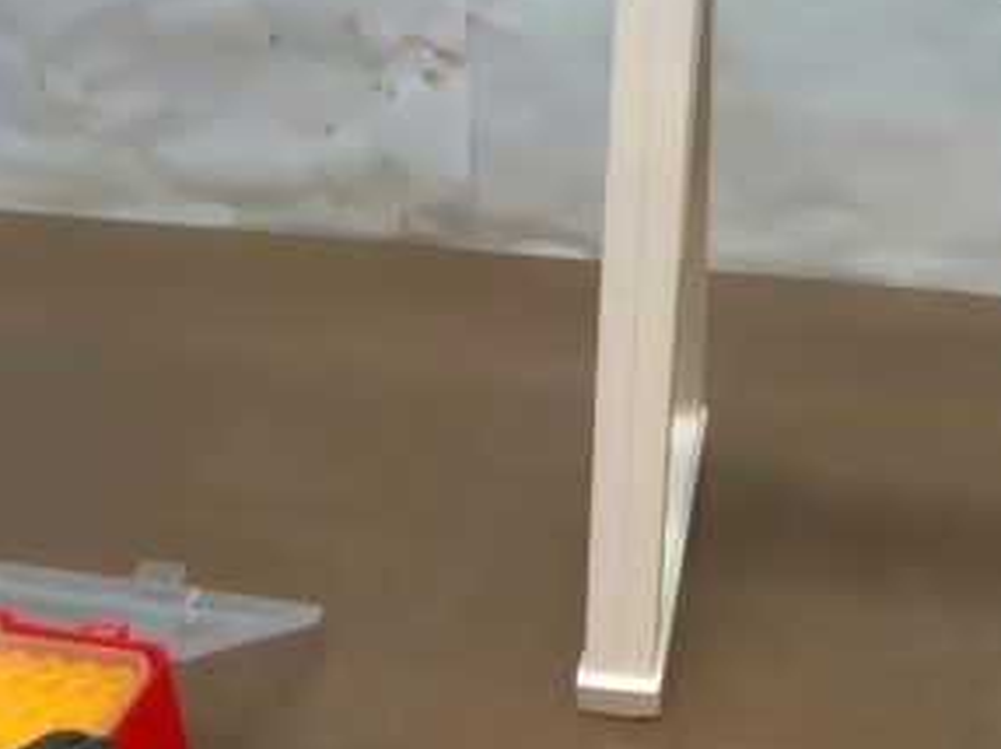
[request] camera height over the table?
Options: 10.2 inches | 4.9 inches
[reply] 10.2 inches
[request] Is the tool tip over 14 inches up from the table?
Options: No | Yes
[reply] No
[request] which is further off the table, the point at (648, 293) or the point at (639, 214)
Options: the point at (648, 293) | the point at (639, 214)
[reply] the point at (639, 214)
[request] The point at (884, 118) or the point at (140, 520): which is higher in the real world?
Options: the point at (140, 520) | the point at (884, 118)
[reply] the point at (884, 118)
